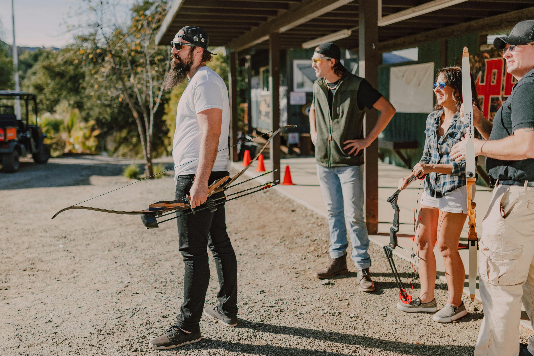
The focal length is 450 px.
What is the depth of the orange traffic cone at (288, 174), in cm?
844.5
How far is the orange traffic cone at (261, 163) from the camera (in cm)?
967.2
